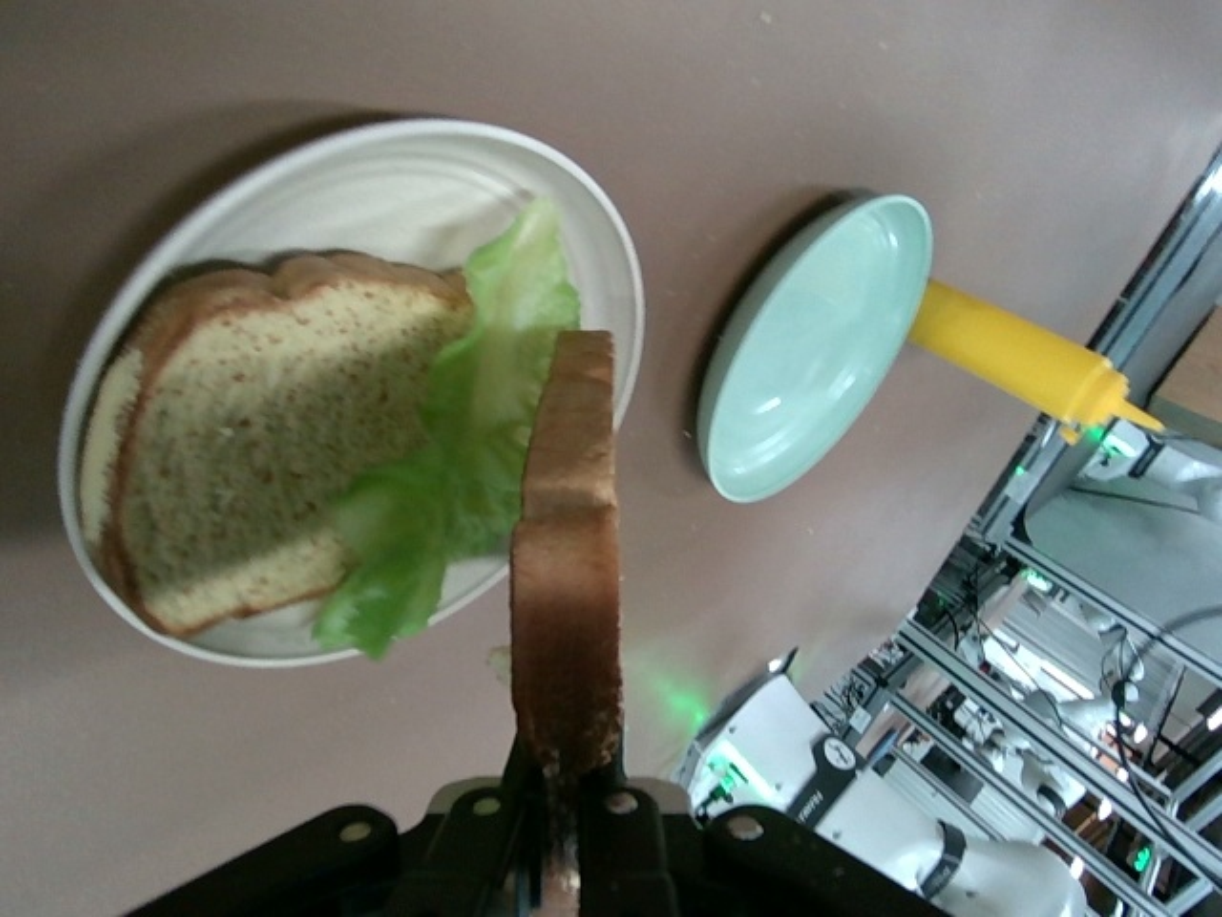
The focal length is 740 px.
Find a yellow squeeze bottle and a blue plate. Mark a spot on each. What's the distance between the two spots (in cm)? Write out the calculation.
Yellow squeeze bottle: pixel (1066, 381), depth ≈ 47.1 cm
Blue plate: pixel (816, 333), depth ≈ 45.6 cm
Offset across the image ≈ 16.8 cm
Depth offset = 47.1 − 45.6 = 1.5 cm
Straight-line distance = √(offset across the image² + depth offset²) = √(16.8² + 1.5²) = 16.9 cm
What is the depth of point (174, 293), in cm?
17.5
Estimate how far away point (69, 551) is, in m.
0.21
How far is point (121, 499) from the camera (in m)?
0.18
